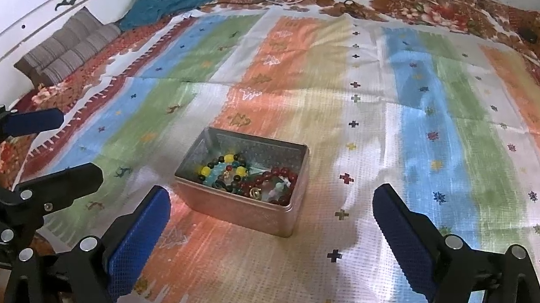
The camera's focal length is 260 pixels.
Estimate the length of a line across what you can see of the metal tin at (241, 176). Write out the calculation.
Real span ~ 11.2 cm
Edges: (230, 222), (252, 135)
Span in the image = sqrt((252 - 230)**2 + (222 - 135)**2) = 90 px
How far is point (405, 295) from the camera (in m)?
0.207
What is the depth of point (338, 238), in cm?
26.2
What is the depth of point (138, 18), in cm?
86.0
